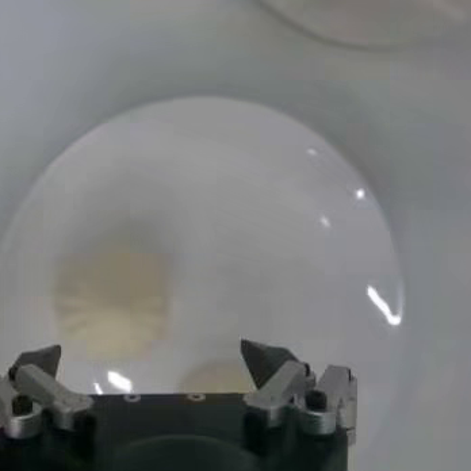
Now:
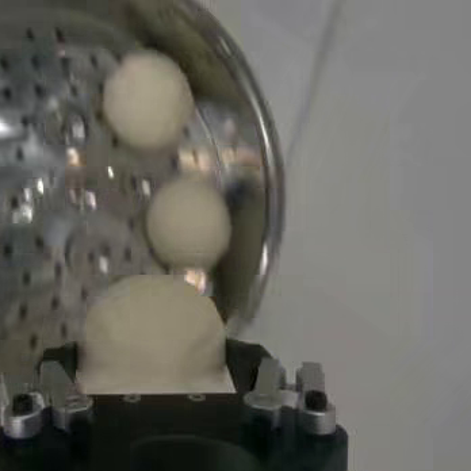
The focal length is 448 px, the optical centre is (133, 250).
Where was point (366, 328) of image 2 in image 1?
out of view
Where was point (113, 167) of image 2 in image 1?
out of view
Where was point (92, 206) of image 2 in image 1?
out of view
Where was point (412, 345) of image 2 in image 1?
out of view
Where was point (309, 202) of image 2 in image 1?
out of view
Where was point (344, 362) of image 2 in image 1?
out of view
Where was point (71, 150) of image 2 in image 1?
out of view
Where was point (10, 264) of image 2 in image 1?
out of view
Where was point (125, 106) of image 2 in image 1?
out of view
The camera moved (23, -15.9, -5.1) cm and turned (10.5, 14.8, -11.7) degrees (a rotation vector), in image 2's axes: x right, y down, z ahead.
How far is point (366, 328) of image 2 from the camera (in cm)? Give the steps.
Same point in image 1: out of view, so can't triangulate
Depth ≈ 46.1 cm
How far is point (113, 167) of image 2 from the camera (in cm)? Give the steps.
Same point in image 1: out of view, so can't triangulate
Depth ≈ 36.7 cm
